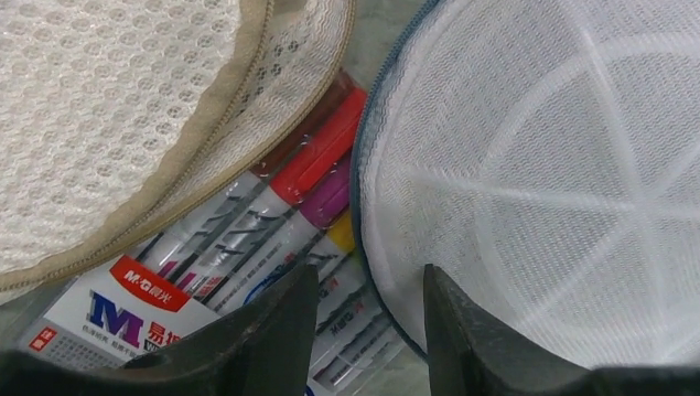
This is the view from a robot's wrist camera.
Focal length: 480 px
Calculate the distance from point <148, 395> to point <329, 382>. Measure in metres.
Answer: 0.131 m
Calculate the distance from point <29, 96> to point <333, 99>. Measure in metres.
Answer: 0.075 m
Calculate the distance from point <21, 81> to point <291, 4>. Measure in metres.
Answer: 0.061 m
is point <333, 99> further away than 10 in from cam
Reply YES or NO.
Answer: NO
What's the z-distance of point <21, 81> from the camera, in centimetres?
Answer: 10.7 cm
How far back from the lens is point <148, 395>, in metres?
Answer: 0.046 m
